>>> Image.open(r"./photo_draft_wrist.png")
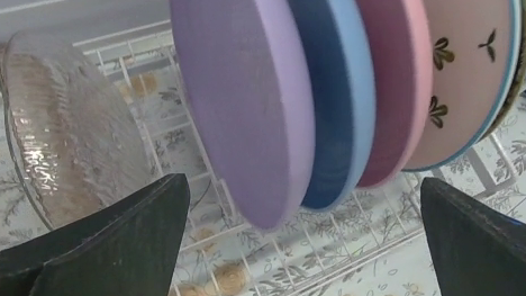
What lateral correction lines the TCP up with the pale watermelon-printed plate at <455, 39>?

My estimate is 9.4 cm to the right.

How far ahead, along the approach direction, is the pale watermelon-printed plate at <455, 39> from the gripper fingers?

Approx. 14.1 cm.

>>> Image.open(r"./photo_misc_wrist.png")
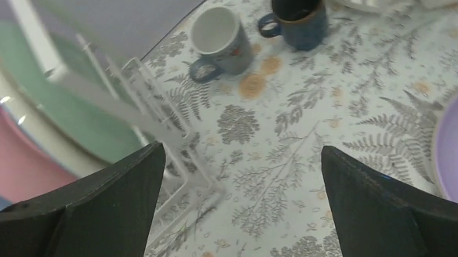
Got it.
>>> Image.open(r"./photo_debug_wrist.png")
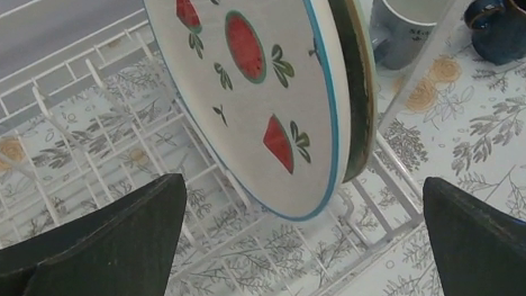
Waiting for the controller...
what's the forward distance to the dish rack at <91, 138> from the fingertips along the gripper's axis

Around 14.8 cm forward.

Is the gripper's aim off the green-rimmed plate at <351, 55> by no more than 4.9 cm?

yes

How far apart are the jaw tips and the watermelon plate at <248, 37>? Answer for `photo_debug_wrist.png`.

9.9 cm in a straight line.

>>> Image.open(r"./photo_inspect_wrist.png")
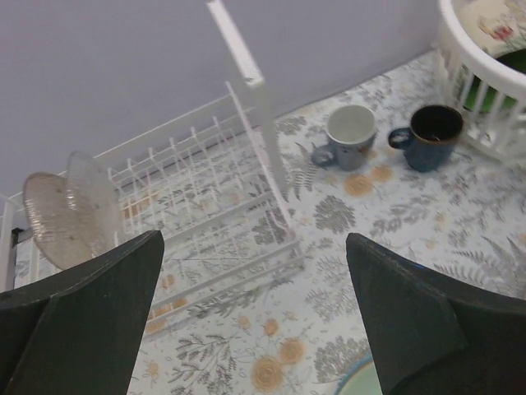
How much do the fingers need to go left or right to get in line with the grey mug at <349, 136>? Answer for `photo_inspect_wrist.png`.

Should be 13.0 cm to the right.

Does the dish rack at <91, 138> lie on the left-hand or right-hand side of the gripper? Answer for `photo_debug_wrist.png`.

Hmm, left.

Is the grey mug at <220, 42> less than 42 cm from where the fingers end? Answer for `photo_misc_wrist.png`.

yes

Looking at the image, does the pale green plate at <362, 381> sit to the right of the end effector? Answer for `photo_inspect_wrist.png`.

yes

